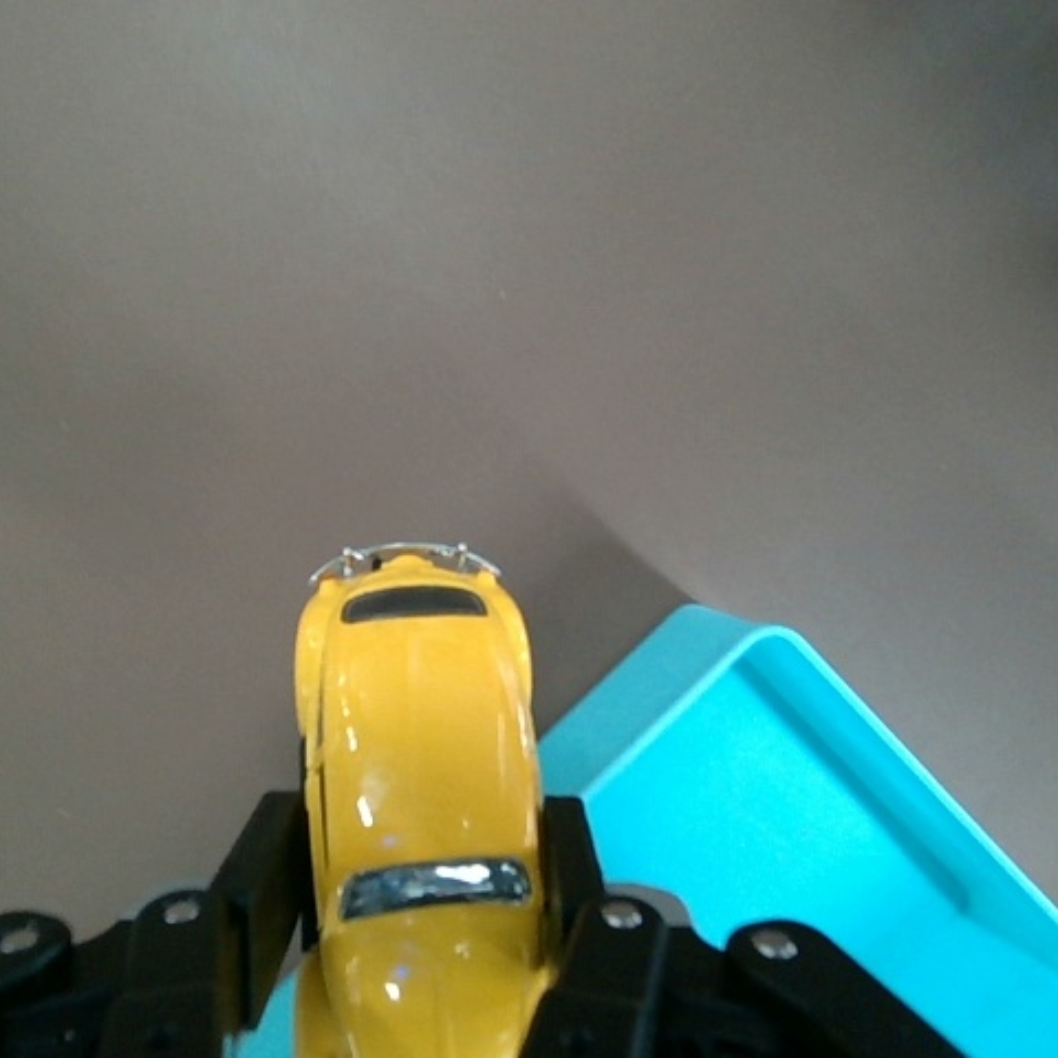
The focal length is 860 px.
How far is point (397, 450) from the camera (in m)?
0.391
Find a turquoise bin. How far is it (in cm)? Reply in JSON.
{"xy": [746, 787], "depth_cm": 42.2}
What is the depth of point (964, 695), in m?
0.422
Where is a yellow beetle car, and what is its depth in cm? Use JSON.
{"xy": [426, 964], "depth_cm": 12.9}
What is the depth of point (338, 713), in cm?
14.3
